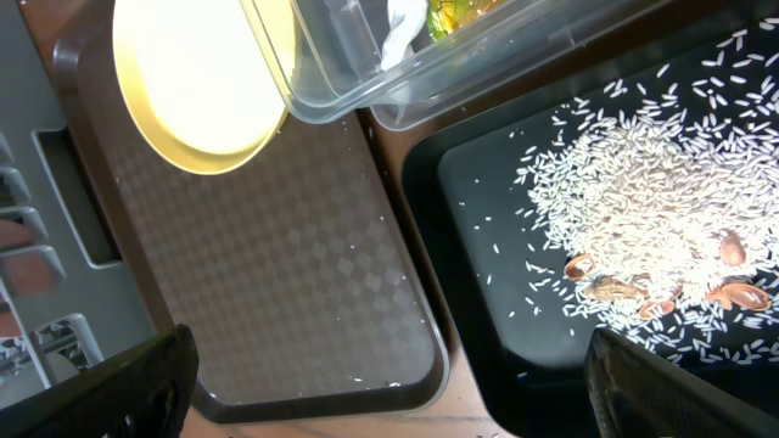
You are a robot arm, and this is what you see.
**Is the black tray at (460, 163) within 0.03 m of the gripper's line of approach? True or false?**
false

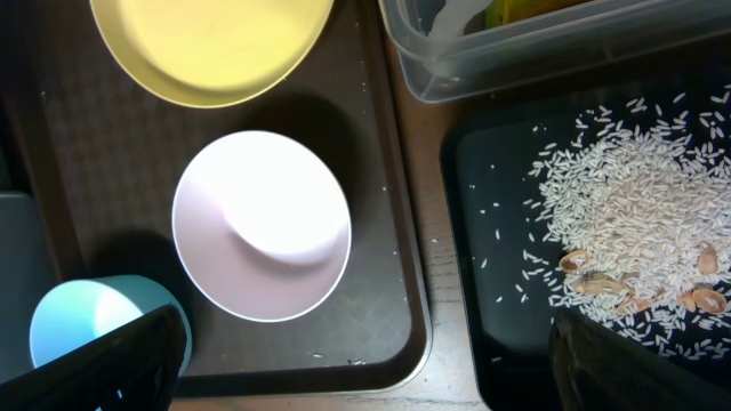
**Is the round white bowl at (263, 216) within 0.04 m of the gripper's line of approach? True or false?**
false

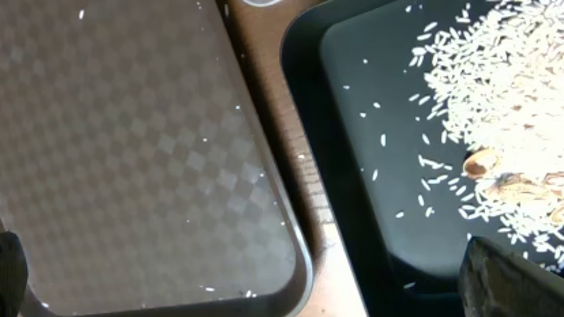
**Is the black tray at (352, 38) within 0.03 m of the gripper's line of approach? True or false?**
false

